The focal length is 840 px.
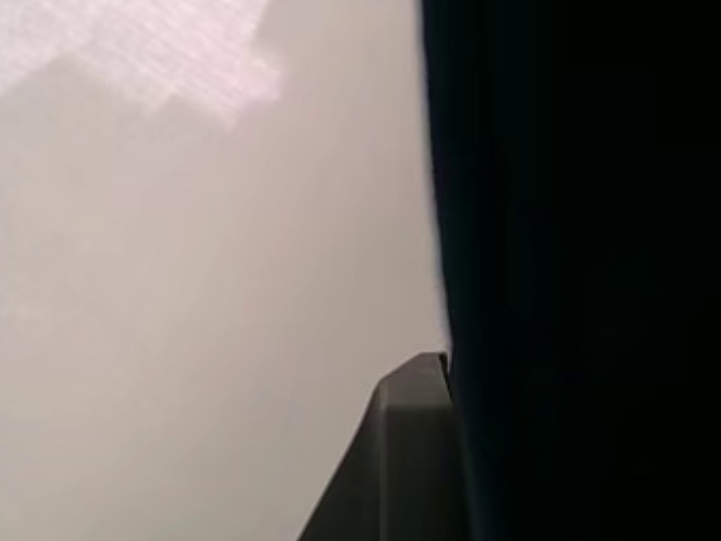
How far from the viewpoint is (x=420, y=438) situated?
7.2 centimetres

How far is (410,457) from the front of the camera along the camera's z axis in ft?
0.236

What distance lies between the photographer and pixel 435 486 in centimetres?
6.7

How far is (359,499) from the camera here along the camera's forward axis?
0.242 ft

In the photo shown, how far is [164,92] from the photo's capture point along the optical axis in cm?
26.8

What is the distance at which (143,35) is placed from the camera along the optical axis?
0.266 meters

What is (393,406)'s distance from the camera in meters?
0.077

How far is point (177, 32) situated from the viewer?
26.6 cm
